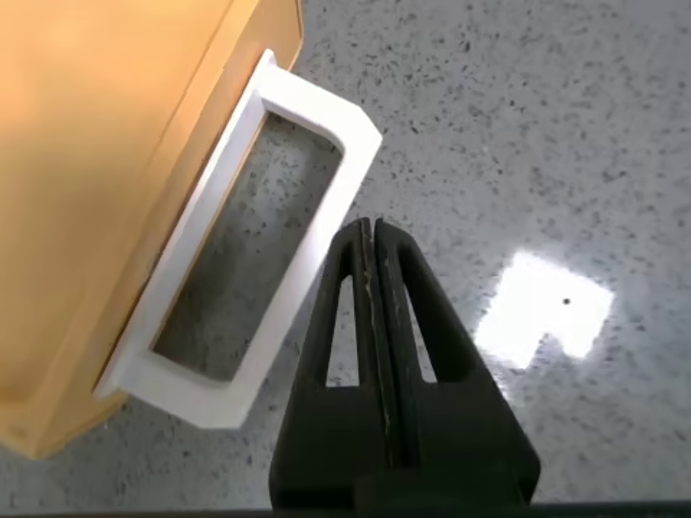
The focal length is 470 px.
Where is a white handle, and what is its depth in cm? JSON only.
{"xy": [208, 402], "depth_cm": 18.7}
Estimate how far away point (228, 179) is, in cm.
19.7
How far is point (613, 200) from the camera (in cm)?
22.7
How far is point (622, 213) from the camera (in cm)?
22.7
